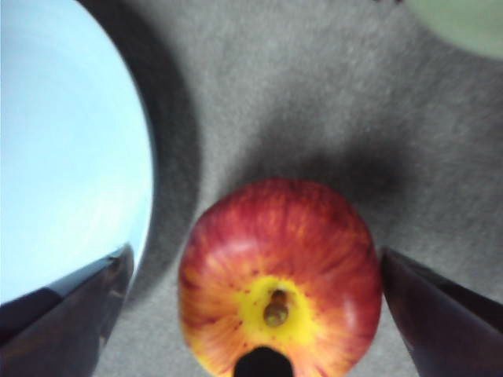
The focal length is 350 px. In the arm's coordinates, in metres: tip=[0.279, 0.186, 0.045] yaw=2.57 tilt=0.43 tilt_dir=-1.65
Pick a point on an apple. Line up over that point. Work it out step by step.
Apple: pixel (278, 274)
Where the gripper would land: (257, 255)
Error right in the picture ≈ 0.012 m
Error up in the picture ≈ 0.001 m
Picture right, in the arm's axes = (cos(yaw), sin(yaw)) = (cos(2.57), sin(2.57)) = (-0.841, 0.541)
Picture up, in the arm's axes = (-sin(yaw), cos(yaw)) = (-0.541, -0.841)
Move = error right × picture right + error up × picture up = 0.012 × (-0.841, 0.541) + 0.001 × (-0.541, -0.841) = (-0.011, 0.006) m
New position = tip + move = (0.279, 0.186) + (-0.011, 0.006) = (0.268, 0.192) m
Distance to move = √((-0.011)² + 0.006²) = 0.013 m
Lined up to begin with (within 0.02 m)? 0.013 < 0.02, so yes
